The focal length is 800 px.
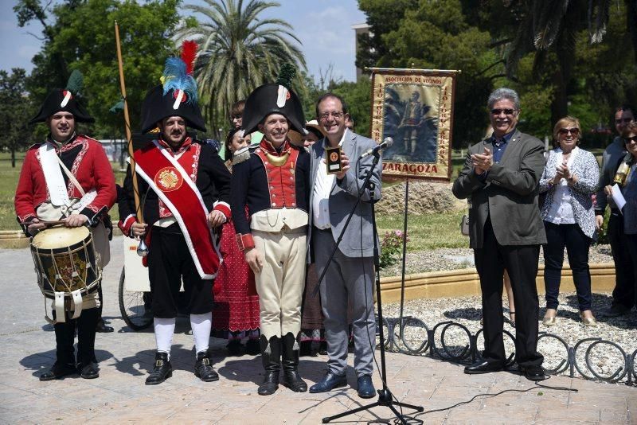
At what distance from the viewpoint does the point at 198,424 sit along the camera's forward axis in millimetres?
5035

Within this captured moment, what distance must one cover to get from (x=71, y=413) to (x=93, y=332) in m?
1.05

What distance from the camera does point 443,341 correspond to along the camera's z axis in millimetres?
6691

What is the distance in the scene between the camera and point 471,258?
11594 millimetres

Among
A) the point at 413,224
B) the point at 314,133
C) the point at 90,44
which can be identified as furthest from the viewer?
the point at 90,44

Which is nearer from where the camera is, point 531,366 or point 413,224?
point 531,366

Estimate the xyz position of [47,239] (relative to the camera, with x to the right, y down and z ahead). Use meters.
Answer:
(-2.03, 0.20, 5.97)

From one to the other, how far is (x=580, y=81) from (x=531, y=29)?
19.8 metres

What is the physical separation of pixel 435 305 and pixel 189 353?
3.17 metres

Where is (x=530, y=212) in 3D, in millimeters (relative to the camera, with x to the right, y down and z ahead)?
(1577, 3, 5938)

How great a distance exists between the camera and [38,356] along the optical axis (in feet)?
22.9

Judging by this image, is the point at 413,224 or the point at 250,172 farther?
the point at 413,224

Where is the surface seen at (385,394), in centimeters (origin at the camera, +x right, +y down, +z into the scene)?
(44, 118, 517)

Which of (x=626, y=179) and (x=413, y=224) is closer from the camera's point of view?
(x=626, y=179)

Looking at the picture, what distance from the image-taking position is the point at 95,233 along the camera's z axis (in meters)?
6.30

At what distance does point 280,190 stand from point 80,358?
2147 millimetres

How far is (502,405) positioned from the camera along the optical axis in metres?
5.27

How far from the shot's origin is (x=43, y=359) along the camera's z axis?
687 cm

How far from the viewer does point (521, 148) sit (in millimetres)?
6000

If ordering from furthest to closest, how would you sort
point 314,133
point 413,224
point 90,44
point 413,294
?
point 90,44 → point 413,224 → point 413,294 → point 314,133

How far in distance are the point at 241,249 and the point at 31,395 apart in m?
1.86

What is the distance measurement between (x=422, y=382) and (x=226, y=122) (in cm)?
2753

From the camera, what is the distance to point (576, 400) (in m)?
5.33
